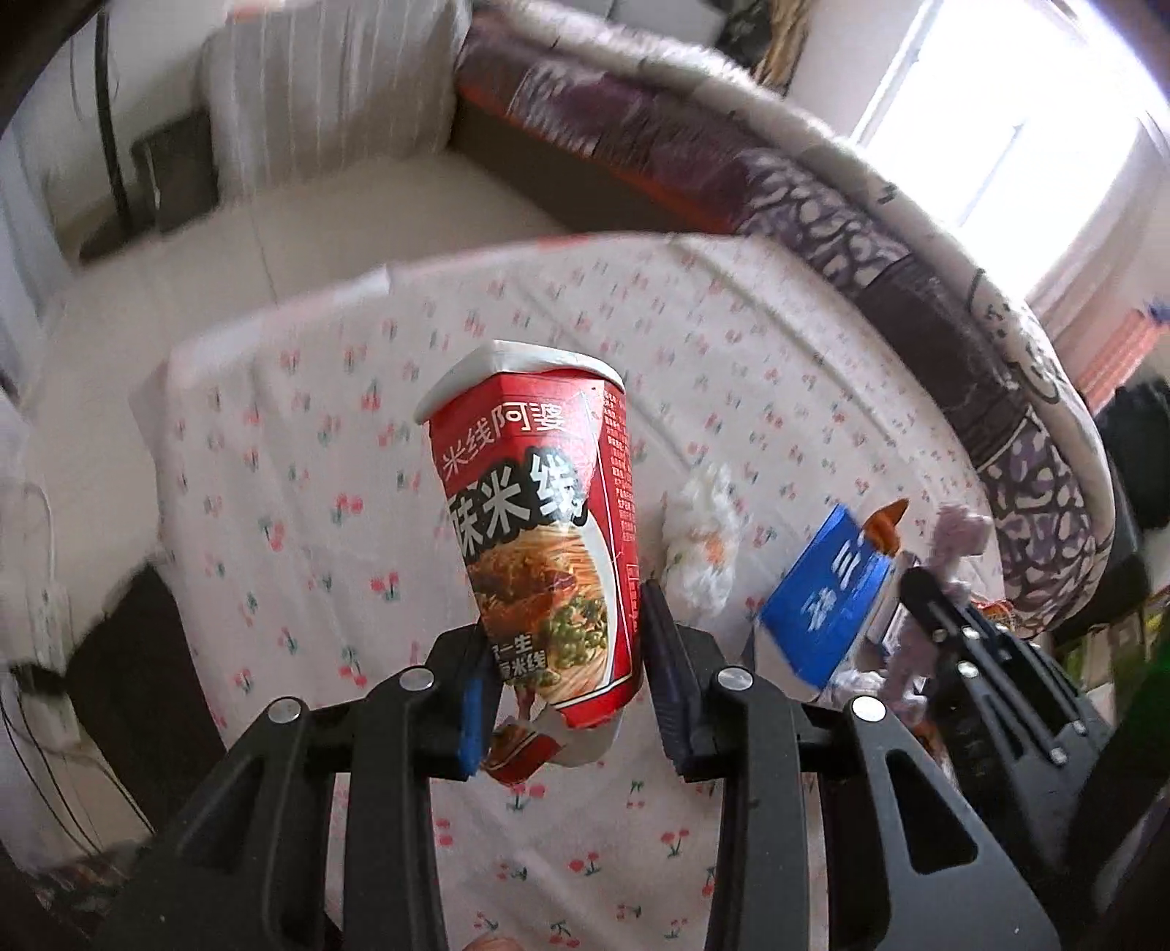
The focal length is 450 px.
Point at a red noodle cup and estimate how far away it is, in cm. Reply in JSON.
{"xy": [545, 527], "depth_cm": 8.9}
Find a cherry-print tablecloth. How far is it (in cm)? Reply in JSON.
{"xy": [329, 454], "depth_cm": 21.2}
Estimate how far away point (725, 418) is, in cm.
29.3
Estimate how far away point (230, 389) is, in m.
0.214
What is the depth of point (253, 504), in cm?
18.8
